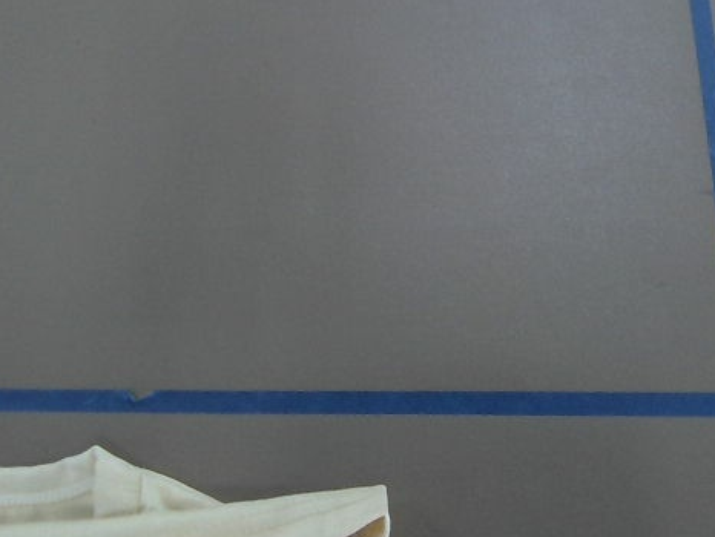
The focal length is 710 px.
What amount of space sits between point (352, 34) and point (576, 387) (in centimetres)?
20.8

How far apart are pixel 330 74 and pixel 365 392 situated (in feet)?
0.529

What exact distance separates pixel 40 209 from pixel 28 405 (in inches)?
3.73

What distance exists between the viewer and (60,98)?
37.5cm

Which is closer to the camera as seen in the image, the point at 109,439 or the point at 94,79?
the point at 109,439

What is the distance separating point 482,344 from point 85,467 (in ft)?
0.583

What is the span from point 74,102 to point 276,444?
0.206m

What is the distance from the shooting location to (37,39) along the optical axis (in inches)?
15.30

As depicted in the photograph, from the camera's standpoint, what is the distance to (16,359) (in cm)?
33.5

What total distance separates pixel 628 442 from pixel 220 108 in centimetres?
24.8

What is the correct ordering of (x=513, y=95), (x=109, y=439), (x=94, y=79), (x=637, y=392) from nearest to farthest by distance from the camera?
(x=637, y=392) → (x=109, y=439) → (x=513, y=95) → (x=94, y=79)

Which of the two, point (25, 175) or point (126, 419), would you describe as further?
point (25, 175)

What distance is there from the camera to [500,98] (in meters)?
0.344

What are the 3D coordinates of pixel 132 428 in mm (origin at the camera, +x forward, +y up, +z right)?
(319, -69, -97)

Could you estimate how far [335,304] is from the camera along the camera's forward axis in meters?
0.324

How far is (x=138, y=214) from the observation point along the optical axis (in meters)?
0.350

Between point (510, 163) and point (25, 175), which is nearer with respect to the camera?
point (510, 163)

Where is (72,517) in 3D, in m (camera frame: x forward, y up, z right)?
(0.310, -0.104, -0.119)

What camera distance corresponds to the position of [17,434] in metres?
0.325

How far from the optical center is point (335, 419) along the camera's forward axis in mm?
309

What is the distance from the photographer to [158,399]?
0.321 m

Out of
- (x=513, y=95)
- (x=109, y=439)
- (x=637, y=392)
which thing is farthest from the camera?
(x=513, y=95)

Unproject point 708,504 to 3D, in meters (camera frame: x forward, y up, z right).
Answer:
(0.279, -0.095, 0.140)
